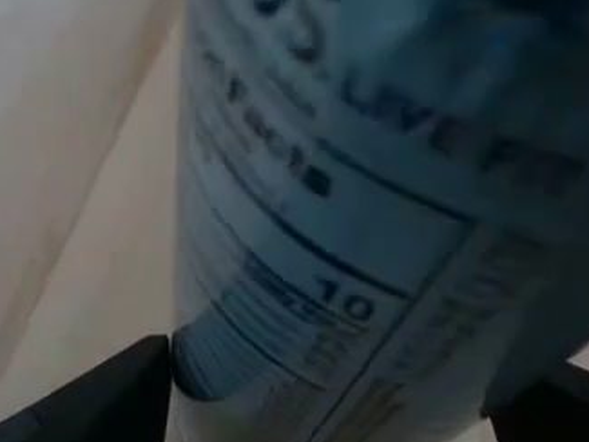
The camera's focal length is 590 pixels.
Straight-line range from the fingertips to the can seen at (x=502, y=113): 3.0 in.
